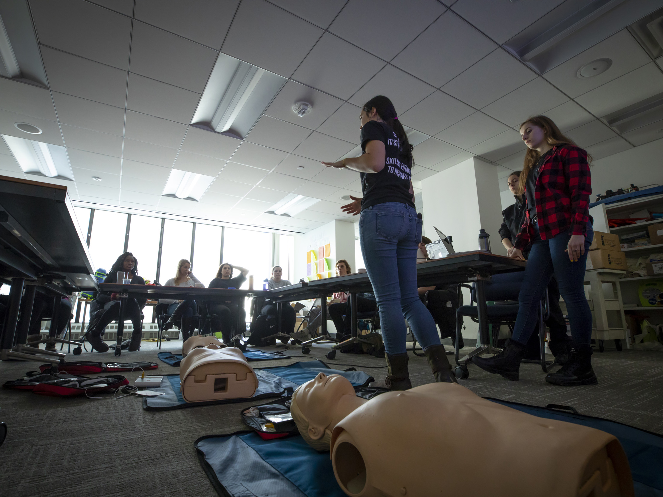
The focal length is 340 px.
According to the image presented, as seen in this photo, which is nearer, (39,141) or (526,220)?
(526,220)

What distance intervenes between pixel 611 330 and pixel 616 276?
722mm

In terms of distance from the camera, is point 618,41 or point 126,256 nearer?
point 618,41

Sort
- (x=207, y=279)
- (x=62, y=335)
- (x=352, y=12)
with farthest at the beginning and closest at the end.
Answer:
(x=207, y=279)
(x=62, y=335)
(x=352, y=12)

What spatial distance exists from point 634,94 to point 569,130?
68 centimetres

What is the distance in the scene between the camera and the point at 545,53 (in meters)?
3.05

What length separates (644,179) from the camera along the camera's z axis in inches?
176

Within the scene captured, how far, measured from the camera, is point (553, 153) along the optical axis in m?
1.60

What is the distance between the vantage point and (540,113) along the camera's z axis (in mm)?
3855

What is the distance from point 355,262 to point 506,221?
18.2 ft

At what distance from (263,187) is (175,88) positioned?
8.50 ft

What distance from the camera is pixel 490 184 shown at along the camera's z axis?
497 cm

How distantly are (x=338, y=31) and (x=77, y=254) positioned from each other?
2451 mm

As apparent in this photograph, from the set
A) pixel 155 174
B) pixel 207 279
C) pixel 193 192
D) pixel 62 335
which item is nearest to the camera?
pixel 62 335

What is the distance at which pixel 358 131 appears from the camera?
406 cm

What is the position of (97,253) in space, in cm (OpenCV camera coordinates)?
(-482, 10, 692)

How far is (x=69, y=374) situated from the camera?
1.66 metres

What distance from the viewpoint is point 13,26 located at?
266 centimetres

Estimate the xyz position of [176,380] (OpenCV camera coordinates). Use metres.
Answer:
(-0.74, 0.63, 1.61)

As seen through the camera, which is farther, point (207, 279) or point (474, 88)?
point (207, 279)

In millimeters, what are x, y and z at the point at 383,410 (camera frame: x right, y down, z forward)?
(73, 230, 483)

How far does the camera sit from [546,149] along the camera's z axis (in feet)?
5.55

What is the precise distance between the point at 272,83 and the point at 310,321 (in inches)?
125
